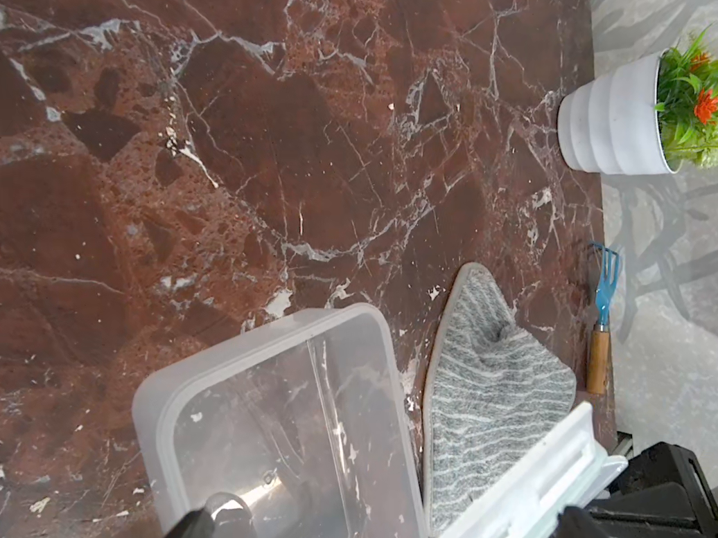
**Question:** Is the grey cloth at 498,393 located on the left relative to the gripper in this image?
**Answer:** No

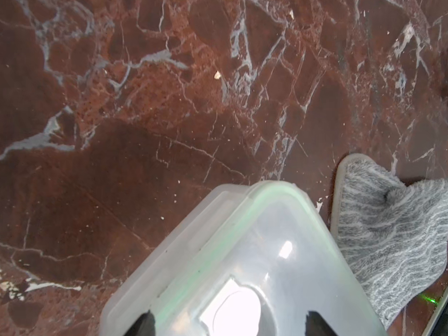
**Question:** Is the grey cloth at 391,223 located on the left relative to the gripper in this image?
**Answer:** No

